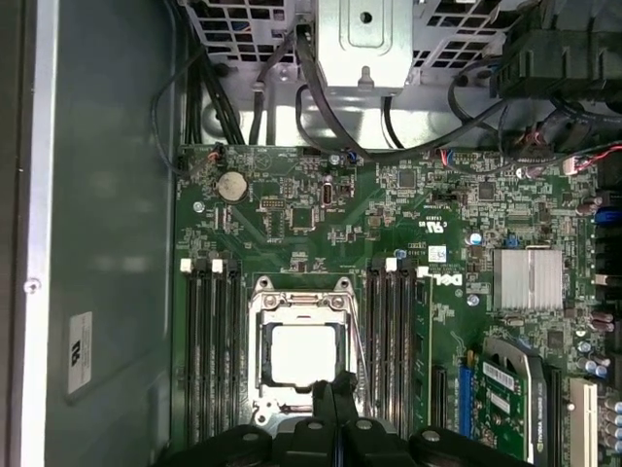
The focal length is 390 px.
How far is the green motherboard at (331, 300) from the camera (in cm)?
28.2
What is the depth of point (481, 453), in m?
0.097
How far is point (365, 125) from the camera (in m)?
0.290
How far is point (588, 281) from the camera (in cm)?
27.9
